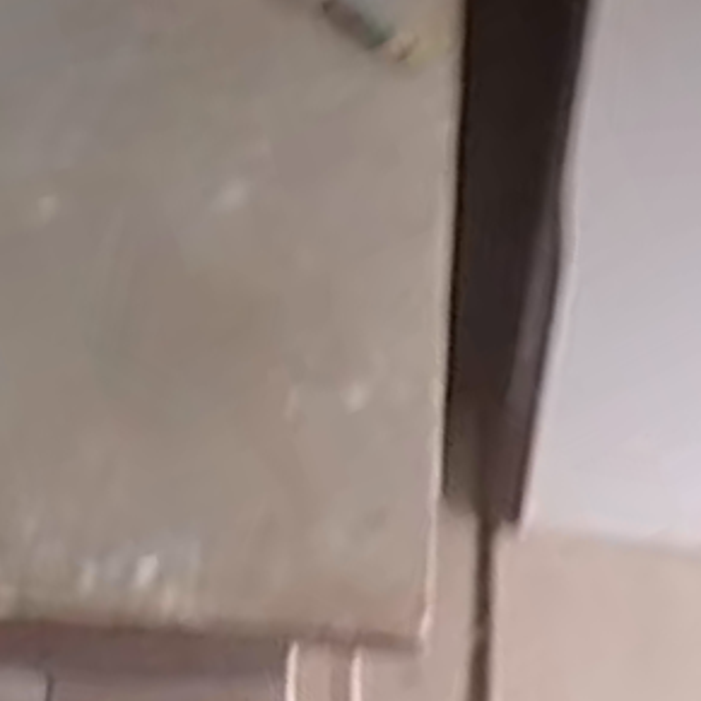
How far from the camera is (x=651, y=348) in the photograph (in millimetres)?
1452

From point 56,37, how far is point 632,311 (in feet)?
1.820

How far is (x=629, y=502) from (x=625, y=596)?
83 mm

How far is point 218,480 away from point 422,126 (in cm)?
34.6

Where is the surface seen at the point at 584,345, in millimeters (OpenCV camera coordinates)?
(195, -4, 1436)

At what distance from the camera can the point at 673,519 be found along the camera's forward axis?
1.526 meters

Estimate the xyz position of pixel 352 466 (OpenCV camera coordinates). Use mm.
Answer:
(1, 63, 925)

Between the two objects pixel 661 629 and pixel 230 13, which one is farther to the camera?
pixel 661 629

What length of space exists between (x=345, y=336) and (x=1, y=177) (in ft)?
0.805

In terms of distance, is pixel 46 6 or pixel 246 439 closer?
pixel 246 439

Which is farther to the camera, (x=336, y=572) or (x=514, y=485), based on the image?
(x=514, y=485)

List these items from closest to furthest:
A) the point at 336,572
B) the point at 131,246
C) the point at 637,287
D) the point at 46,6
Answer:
the point at 336,572, the point at 131,246, the point at 46,6, the point at 637,287

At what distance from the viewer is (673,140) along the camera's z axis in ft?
4.467

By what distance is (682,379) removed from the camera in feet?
4.818

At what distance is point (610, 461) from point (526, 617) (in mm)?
156

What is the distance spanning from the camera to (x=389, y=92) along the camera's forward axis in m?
1.162

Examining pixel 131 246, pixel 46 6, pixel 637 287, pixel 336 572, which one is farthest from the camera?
pixel 637 287

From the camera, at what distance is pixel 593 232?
138.2cm

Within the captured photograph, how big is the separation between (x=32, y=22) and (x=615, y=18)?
441mm

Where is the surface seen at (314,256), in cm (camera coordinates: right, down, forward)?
(-2.3, -5.9, 106.0)

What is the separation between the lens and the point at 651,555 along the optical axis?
1530 millimetres

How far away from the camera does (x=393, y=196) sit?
1109 millimetres

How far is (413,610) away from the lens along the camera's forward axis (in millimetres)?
851
